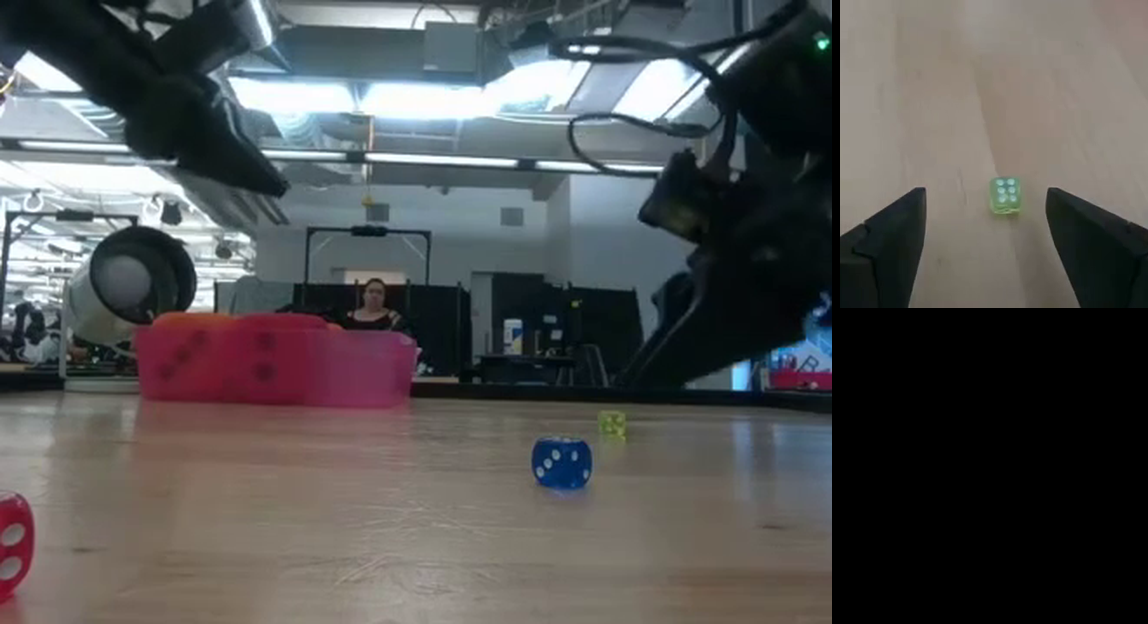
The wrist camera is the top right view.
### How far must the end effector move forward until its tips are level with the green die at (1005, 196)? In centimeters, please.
Around 1.6 centimeters to go.

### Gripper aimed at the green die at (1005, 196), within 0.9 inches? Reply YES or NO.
YES.

